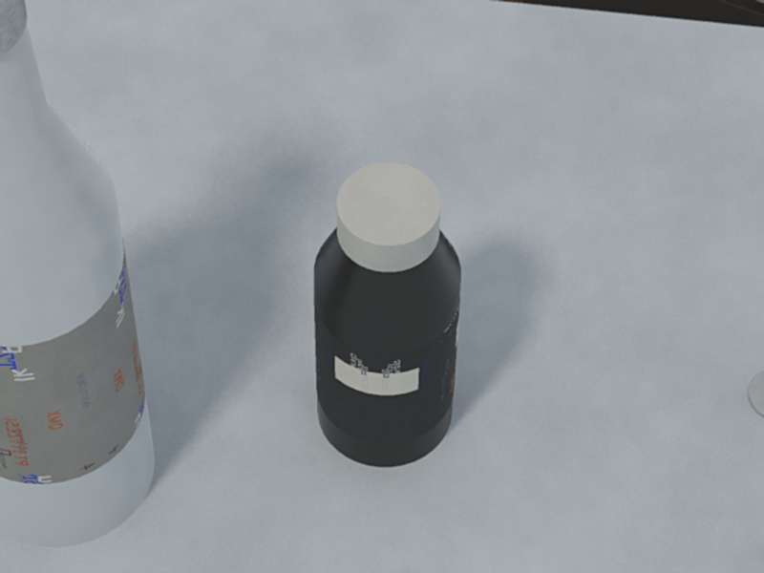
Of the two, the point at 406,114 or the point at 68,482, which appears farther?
the point at 406,114

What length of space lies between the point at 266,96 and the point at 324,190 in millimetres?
48

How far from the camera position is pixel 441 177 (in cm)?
78.2

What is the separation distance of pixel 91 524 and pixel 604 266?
20.0 centimetres

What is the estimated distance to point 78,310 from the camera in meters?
0.600

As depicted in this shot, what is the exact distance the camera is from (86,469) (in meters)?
0.663

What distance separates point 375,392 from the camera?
2.219 feet

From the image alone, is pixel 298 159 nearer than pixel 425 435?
No

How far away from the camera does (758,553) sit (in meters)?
0.696

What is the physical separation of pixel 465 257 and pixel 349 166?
0.057 metres

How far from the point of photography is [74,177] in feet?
1.897

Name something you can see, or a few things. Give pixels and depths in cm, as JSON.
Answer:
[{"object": "bottle", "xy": [386, 319], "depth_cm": 64.7}]

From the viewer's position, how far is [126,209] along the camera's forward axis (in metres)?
0.772

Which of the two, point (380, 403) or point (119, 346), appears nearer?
point (119, 346)

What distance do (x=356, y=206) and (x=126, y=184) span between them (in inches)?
6.60

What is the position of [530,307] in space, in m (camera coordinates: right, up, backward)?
(0.051, -0.007, -0.750)

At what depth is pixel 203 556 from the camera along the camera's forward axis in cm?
69.4

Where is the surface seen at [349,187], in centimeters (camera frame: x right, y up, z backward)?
(-1.0, 2.9, -63.7)
